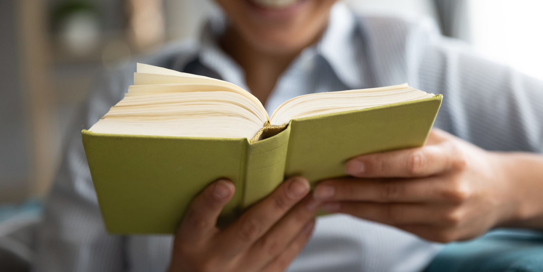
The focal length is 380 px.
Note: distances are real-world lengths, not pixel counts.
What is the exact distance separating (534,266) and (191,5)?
257 cm

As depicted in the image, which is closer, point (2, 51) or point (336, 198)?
point (336, 198)

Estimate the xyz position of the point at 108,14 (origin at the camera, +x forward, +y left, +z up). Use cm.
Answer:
(275, 117, 87)

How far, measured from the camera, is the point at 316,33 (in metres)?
1.02

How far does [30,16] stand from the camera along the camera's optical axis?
2.44 metres

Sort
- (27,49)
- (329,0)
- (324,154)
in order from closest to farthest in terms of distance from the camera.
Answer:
1. (324,154)
2. (329,0)
3. (27,49)

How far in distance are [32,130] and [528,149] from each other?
280 cm

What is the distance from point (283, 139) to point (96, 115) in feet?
2.35

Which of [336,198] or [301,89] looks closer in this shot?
[336,198]

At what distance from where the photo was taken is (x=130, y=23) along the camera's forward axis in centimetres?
260

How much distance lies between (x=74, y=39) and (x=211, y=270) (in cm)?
249

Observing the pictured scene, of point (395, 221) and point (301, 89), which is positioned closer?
point (395, 221)

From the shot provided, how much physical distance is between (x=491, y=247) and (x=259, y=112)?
557mm

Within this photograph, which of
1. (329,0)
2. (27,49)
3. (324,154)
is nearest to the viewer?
(324,154)

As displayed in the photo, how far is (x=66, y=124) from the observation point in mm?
2855

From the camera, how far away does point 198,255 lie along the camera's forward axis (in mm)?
544

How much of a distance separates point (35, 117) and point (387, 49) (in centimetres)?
250

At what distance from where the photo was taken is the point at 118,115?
0.41 metres

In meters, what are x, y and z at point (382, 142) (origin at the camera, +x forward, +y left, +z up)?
(0.48, -0.14, -0.01)

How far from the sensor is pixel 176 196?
0.49 m

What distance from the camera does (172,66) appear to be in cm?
100

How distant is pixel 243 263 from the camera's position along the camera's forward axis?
56cm

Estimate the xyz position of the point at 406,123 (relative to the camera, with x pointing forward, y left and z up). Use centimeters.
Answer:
(45, -16, 1)
